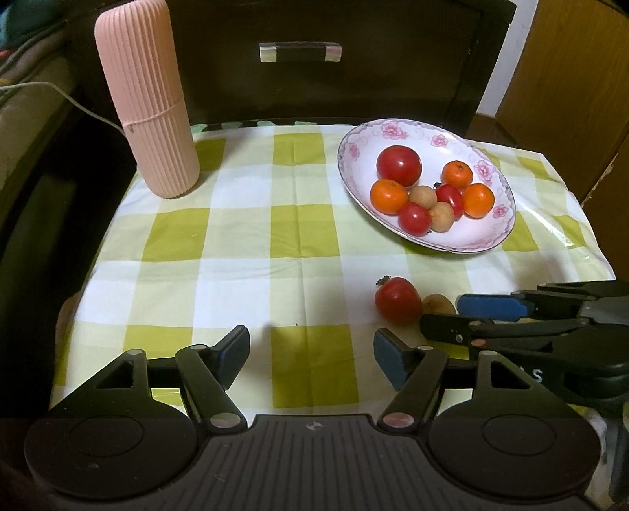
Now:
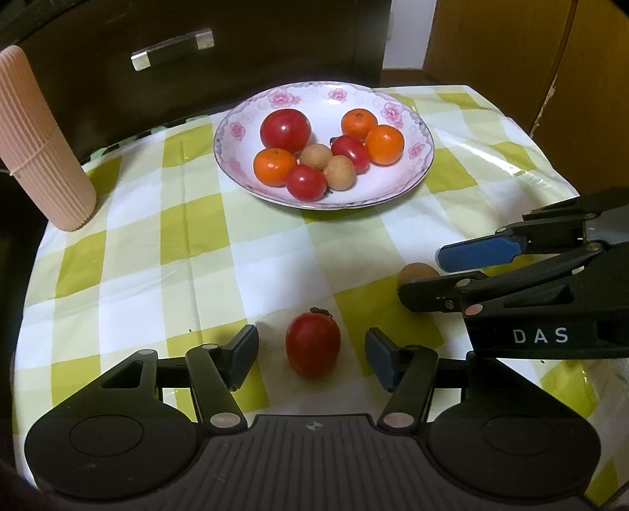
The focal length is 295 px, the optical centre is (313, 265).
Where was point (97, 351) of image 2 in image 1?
[190, 324]
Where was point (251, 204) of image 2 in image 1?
[359, 223]
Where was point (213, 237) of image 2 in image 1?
[324, 244]
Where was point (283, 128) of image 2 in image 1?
[400, 163]
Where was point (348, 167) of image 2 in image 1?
[450, 215]
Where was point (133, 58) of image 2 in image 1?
[261, 49]
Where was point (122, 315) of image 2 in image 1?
[223, 295]
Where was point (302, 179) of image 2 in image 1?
[415, 216]
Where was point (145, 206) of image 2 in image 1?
[254, 197]
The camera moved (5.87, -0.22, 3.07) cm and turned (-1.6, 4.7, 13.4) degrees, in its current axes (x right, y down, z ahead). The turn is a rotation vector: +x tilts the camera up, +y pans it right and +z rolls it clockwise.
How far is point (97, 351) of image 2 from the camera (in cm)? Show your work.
In image 1: (190, 324)
Lens distortion: too large to triangulate
Depth by eye ≈ 16.0 cm
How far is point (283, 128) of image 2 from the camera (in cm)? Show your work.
In image 1: (400, 163)
Lens distortion: too large to triangulate
Depth by eye ≈ 21.4 cm
